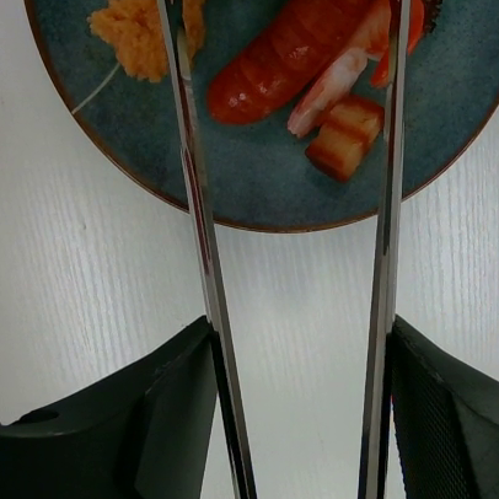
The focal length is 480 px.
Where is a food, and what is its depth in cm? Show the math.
Position in the image: (288, 54)
Endpoints: (272, 22), (321, 68)
Size in pixels = √((321 - 272)² + (68 - 22)²) = 67 px
Real size ≈ 2.6 cm
Distance from the camera = focal length × real size / size in pixels = 480 × 2.6 / 67 = 18.6 cm
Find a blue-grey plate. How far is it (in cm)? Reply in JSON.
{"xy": [267, 187], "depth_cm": 22.2}
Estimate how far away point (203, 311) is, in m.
0.255
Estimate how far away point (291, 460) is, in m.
0.280
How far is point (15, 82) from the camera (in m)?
0.223
